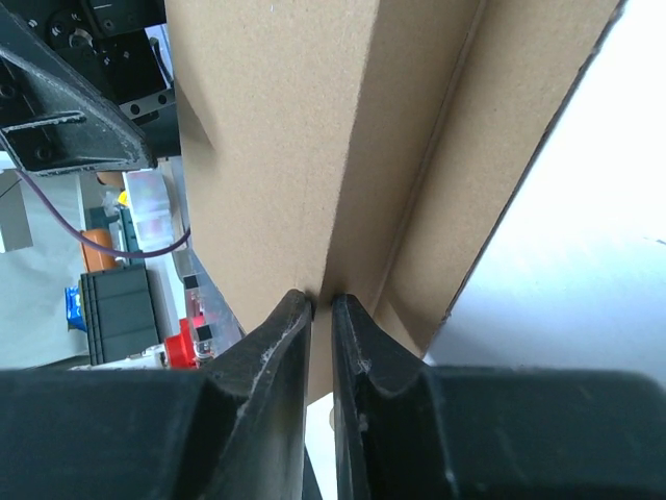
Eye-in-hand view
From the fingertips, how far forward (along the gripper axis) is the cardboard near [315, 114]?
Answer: about 1.6 cm
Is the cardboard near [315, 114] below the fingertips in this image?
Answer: no
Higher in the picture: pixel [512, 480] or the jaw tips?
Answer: the jaw tips
